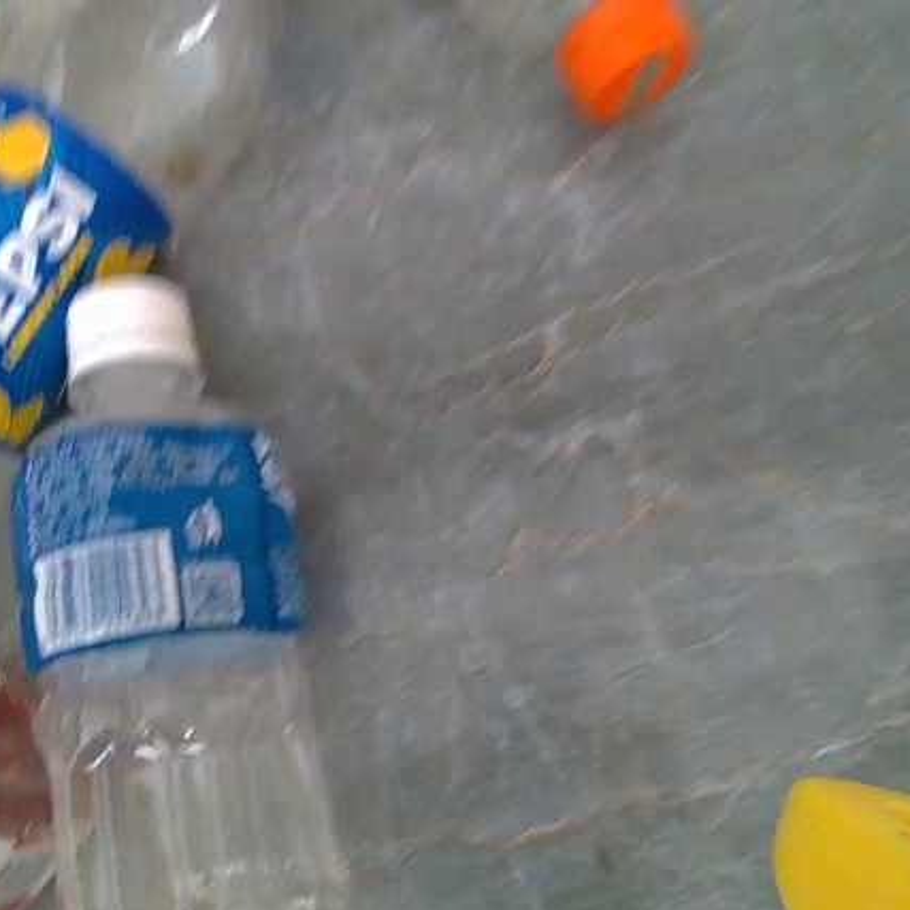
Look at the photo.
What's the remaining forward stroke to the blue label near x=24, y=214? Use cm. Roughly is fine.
~14 centimeters.
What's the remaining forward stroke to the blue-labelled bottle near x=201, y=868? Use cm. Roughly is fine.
~6 centimeters.
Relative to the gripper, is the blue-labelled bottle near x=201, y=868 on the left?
Yes.
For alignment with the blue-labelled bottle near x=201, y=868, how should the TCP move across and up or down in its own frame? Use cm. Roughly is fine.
Left: 3 centimeters and down: 8 centimeters.
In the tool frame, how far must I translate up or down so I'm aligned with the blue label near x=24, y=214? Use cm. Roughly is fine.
Up: 5 centimeters.
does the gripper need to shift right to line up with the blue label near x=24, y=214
No.
